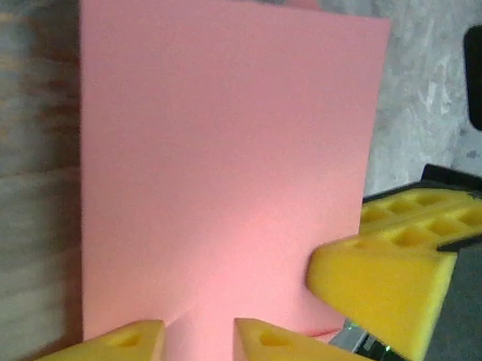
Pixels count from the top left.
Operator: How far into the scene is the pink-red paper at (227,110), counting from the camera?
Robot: 90 millimetres
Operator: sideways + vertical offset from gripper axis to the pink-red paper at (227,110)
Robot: 6 millimetres right and 46 millimetres up
